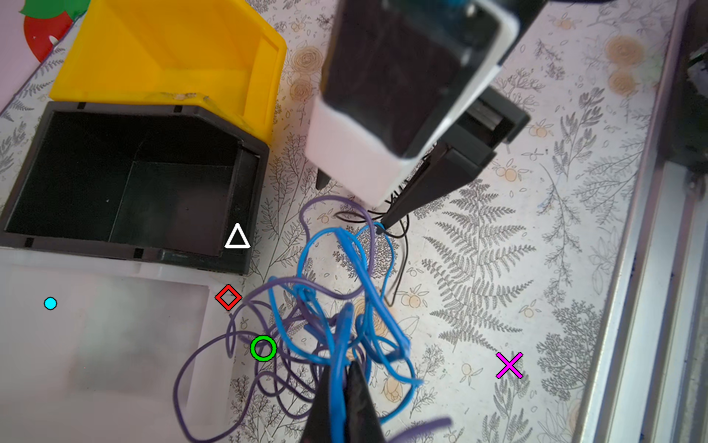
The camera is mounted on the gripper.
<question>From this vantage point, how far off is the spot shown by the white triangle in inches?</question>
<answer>8.5 inches</answer>
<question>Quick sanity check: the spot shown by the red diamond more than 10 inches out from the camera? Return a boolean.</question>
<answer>False</answer>
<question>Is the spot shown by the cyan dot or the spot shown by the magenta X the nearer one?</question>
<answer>The spot shown by the magenta X</answer>
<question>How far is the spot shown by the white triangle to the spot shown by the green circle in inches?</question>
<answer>4.0 inches</answer>
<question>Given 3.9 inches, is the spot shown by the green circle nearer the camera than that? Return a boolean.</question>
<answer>False</answer>
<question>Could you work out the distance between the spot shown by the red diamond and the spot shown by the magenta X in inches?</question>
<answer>9.7 inches</answer>
